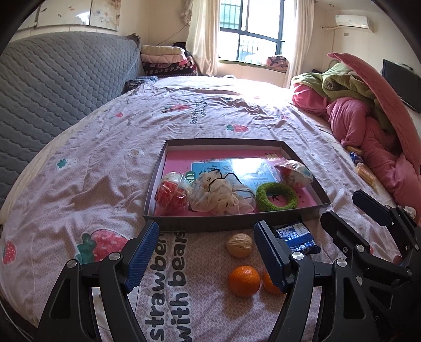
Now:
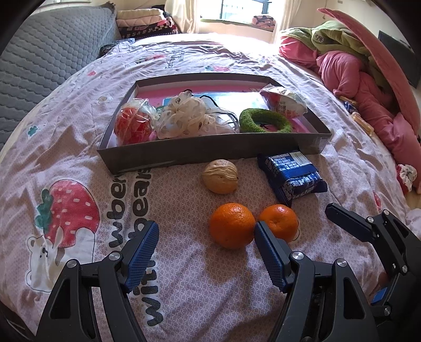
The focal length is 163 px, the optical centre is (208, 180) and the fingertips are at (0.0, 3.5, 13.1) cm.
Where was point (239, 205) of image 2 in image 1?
[249, 267]
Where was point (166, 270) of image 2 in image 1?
[196, 308]
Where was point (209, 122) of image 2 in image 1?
[234, 204]
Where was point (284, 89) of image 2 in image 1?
[294, 161]
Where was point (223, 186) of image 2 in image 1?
[241, 253]
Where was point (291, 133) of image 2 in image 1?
[295, 209]
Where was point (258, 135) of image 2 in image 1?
[270, 213]
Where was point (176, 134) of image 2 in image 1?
[208, 209]
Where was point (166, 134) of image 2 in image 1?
[199, 208]
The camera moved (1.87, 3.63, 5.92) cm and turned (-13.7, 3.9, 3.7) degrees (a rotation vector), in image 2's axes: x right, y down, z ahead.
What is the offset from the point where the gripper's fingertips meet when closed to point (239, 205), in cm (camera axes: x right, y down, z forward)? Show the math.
In image 1: (249, 267)
Lens distortion: too large to triangulate
Depth ≈ 13.3 cm
Right of the camera = (x - centre x) * depth / focal length = (239 - 208) * 13.3 / 163 = 2.5 cm
Down from the camera = (y - centre y) * depth / focal length = (205 - 180) * 13.3 / 163 = 2.0 cm
From the fingertips = (right, down, depth) - fingertips = (2.5, 2.0, 13.3) - (0.0, 3.5, 13.1) = (2.5, -1.5, 0.2) cm
Between the fingers? maybe
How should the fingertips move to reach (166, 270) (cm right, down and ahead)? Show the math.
In image 1: (196, 308)
Lens distortion: too large to triangulate
Depth ≈ 11.7 cm
Right of the camera ≈ -3.5 cm
Down from the camera ≈ 7.4 cm
From the fingertips = (right, down, depth) - fingertips = (-3.5, 7.4, 11.7) - (0.0, 3.5, 13.1) = (-3.5, 3.9, -1.4) cm
Between the fingers? no
